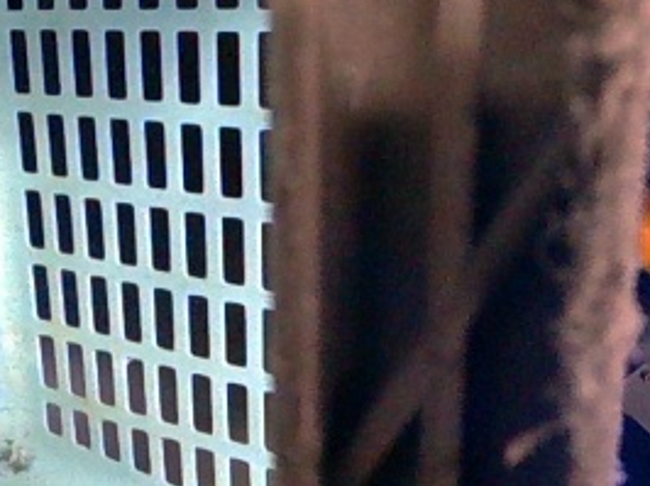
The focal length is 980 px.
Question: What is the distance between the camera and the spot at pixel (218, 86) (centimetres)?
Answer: 28.0 cm

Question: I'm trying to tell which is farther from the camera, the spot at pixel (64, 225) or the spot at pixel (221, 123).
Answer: the spot at pixel (64, 225)

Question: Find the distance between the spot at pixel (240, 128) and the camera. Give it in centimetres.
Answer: 27.7 cm

